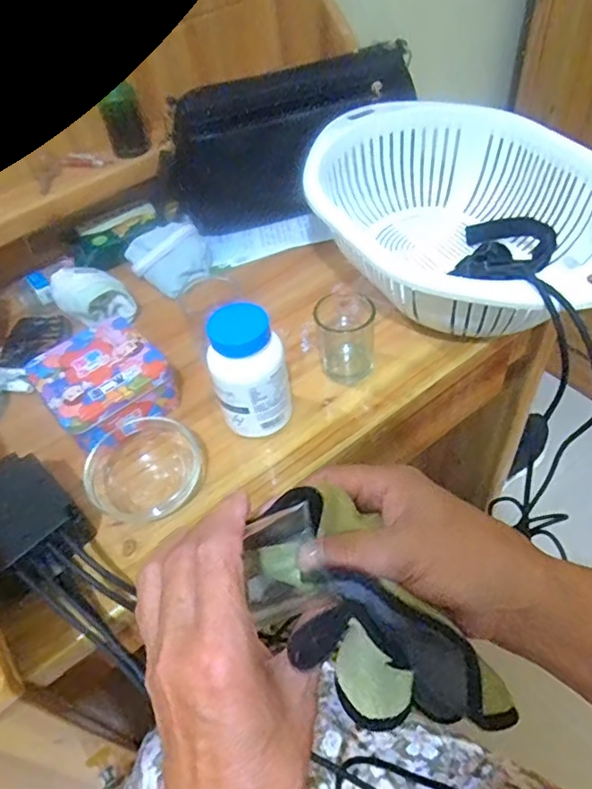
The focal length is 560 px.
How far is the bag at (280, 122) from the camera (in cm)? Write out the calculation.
Opposite edges: (164, 160), (416, 98)
Actual span ≈ 29.6 cm
Apparent span = √((416 - 164)² + (160 - 98)²) = 260 px
Depth = focal length × actual span / apparent span = 560 × 29.6 / 260 = 63.8 cm
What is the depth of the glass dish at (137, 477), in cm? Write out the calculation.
Opposite edges: (82, 470), (205, 470)
Actual span ≈ 9.9 cm
Apparent span = 205 - 82 = 123 px
Depth = focal length × actual span / apparent span = 560 × 9.9 / 123 = 45.1 cm
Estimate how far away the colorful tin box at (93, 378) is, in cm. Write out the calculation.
Opposite edges: (52, 415), (160, 350)
Actual span ≈ 11.2 cm
Apparent span = √((160 - 52)² + (415 - 350)²) = 126 px
Depth = focal length × actual span / apparent span = 560 × 11.2 / 126 = 49.8 cm
